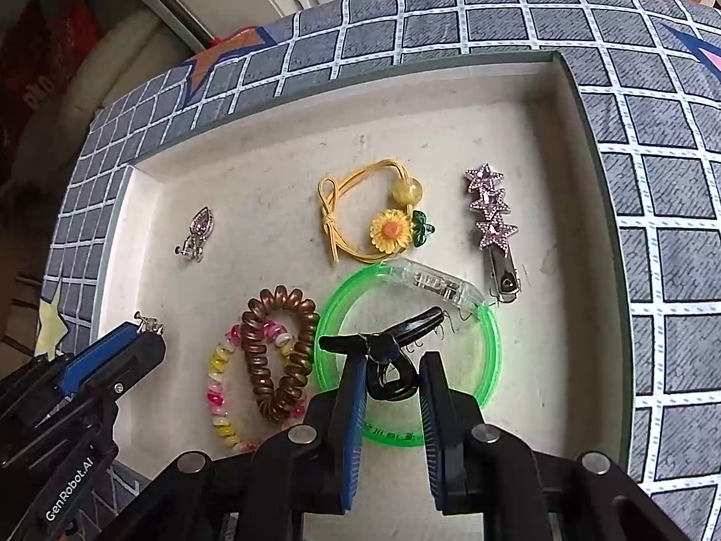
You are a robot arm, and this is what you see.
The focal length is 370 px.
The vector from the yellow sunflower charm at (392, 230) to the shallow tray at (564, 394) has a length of 0.098 meters.
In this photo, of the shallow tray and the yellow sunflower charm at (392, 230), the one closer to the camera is the shallow tray.
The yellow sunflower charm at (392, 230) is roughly 0.018 meters across.
